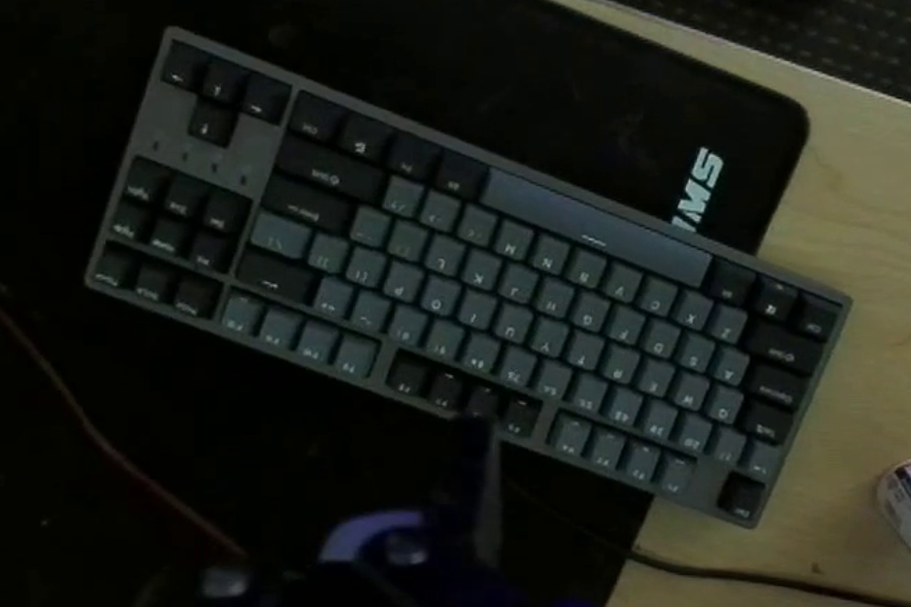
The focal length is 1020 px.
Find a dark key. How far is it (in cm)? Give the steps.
Location: (300, 200)
Opposite edges: (267, 189), (348, 220)
Apparent size = √((348 − 267)² + (220 − 189)²) = 87 px
Real size ≈ 4.1 cm
Depth = focal length × real size ÷ apparent size = 1020 × 4.1 ÷ 87 = 48.1 cm
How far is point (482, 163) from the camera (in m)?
0.49
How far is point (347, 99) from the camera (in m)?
0.49
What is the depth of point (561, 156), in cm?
50.9
